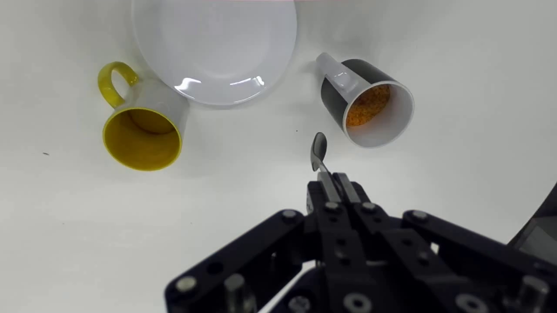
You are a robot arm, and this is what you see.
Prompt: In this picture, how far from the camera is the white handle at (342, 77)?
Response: Roughly 0.343 m.

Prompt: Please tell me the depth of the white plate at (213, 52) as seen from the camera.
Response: Depth: 0.378 m.

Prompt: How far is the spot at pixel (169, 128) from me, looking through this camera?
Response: 0.421 m.

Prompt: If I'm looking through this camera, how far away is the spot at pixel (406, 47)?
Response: I'd estimate 0.418 m.

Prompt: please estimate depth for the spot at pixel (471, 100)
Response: The depth is 0.485 m.

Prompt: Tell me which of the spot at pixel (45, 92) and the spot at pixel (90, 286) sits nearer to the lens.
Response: The spot at pixel (45, 92), I think.

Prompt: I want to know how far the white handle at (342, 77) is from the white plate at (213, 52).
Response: About 0.165 m.

